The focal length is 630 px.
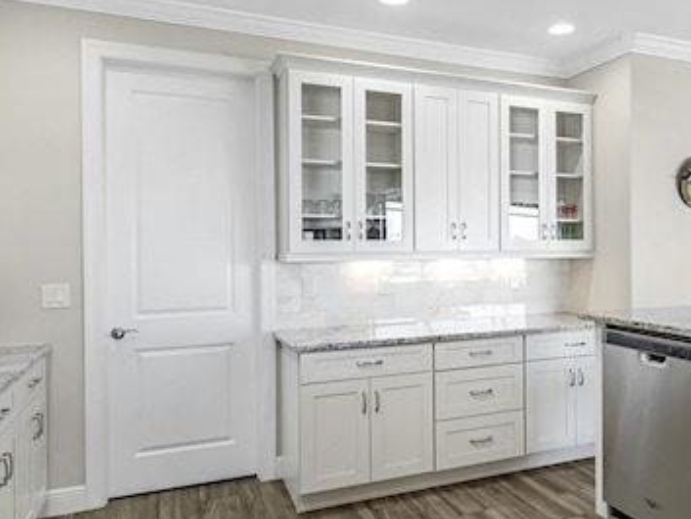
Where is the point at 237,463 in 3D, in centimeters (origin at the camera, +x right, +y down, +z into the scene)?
(-60, 119, 383)

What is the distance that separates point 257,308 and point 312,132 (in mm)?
1078

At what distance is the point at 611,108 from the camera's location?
3.90 meters

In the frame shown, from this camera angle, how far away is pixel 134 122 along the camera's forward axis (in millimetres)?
3673

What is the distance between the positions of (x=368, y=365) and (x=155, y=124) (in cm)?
179

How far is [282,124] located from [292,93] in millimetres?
188

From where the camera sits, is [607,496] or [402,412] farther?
[402,412]

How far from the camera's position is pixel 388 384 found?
3.41 meters

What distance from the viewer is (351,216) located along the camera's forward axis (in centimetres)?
369

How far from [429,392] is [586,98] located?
7.46 feet

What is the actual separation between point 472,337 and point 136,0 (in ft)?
8.39

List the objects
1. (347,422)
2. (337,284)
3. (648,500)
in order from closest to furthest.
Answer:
(648,500)
(347,422)
(337,284)

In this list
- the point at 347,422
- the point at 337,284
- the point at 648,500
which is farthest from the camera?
the point at 337,284

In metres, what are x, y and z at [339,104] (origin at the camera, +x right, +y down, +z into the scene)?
(-0.02, -0.90, 3.70)

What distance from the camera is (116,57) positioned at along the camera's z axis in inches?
140

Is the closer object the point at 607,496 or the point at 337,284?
the point at 607,496

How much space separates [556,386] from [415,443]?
0.98 metres

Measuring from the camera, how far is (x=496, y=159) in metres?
3.98

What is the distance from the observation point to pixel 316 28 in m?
3.84

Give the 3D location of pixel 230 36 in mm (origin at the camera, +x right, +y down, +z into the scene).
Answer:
(-635, -1280, 3748)

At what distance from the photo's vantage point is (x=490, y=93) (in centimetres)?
396

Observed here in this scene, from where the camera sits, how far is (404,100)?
12.4ft

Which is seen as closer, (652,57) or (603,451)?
(603,451)
